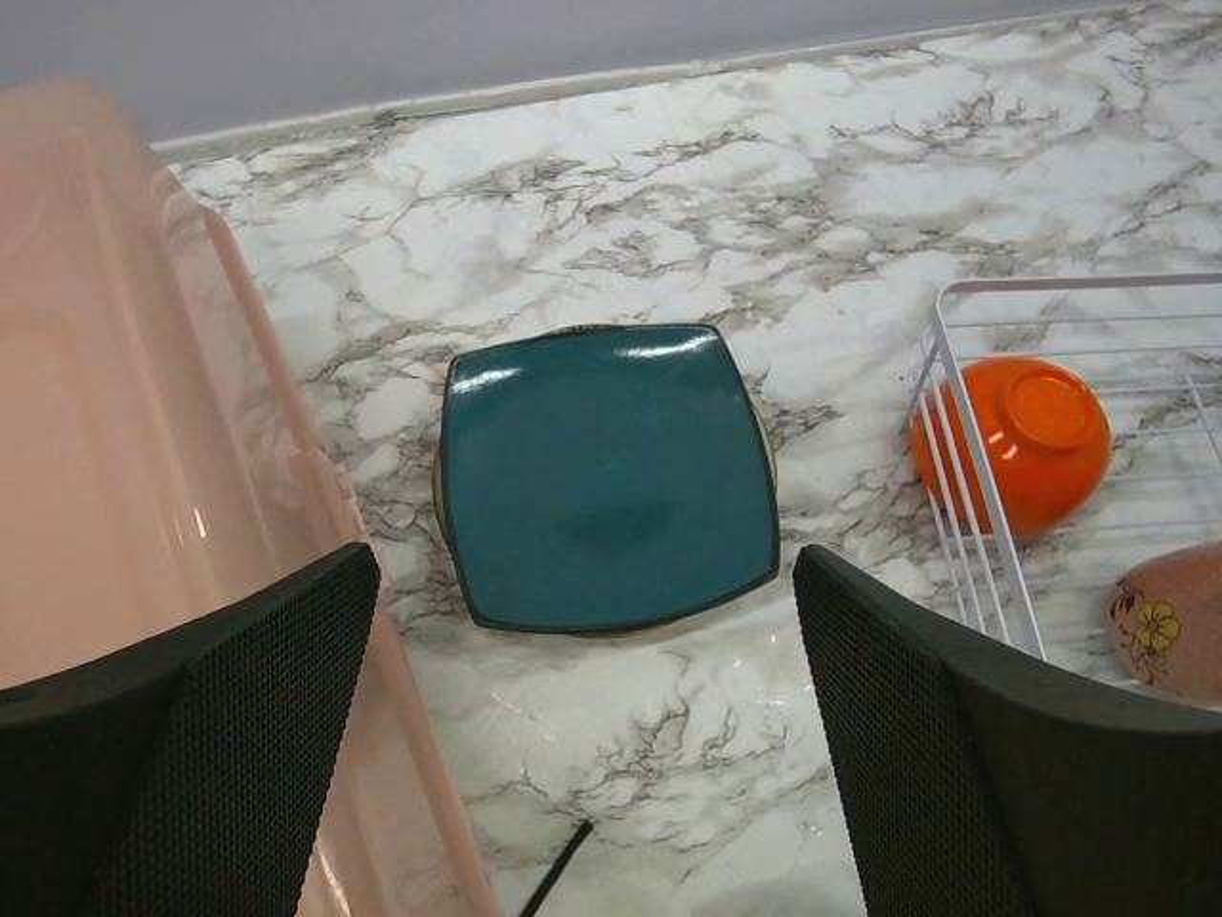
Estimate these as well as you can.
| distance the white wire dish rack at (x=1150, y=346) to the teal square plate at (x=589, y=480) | 41.6 cm |
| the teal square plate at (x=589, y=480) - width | 19.3 cm |
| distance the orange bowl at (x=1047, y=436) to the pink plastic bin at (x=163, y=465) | 41.1 cm |
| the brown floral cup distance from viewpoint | 38.3 cm |
